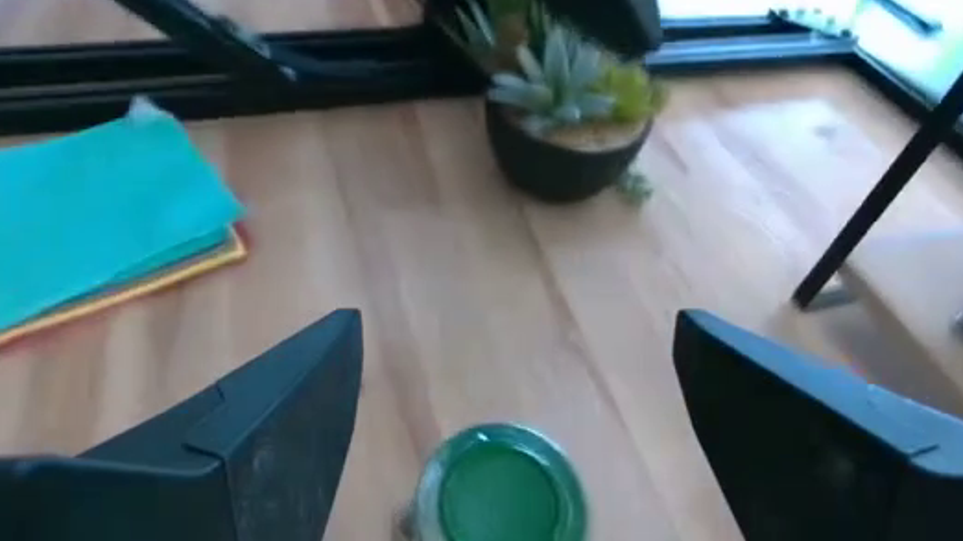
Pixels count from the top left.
closer to gripper tips (the green-lidded jar, the small potted plant): the green-lidded jar
